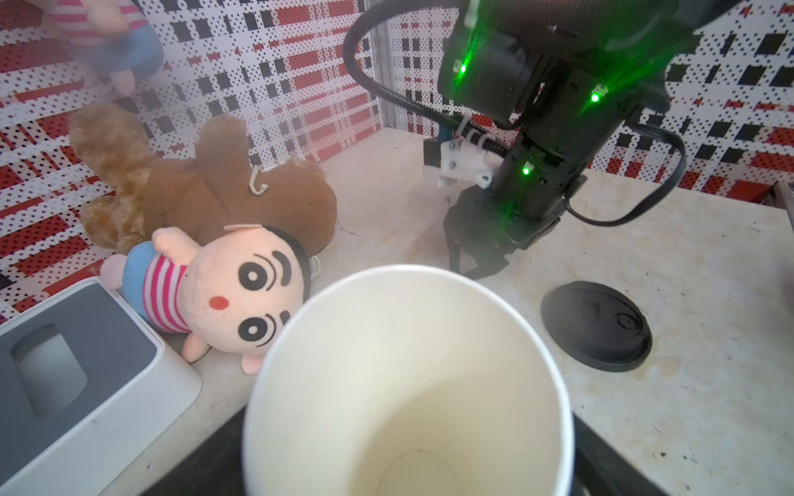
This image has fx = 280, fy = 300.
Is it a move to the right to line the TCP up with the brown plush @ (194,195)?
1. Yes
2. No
2.

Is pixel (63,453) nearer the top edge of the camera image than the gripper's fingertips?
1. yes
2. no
2.

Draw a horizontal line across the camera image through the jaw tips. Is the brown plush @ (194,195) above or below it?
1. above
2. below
1.

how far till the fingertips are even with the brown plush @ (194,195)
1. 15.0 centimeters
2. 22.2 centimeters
2.

